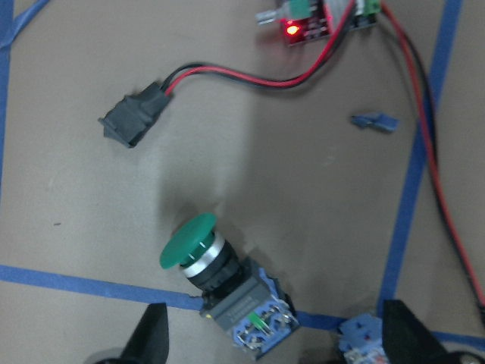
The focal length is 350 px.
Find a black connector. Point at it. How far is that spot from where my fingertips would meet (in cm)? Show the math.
Where the fingertips would meet: pixel (271, 309), depth ~ 16.0 cm
Black connector: pixel (135, 114), depth ~ 18.3 cm
Forward = object depth - fingertip depth = 18.3 - 16.0 = 2.3 cm
Right of the fingertips ~ -6.9 cm
Down from the fingertips ~ -9.4 cm
Distance = sqrt(forward**2 + right**2 + down**2) = sqrt(2.3**2 + (-6.9)**2 + (-9.4)**2) = 11.9 cm
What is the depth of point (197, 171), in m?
0.204
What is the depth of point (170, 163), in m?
0.203
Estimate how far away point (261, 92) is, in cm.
19.8
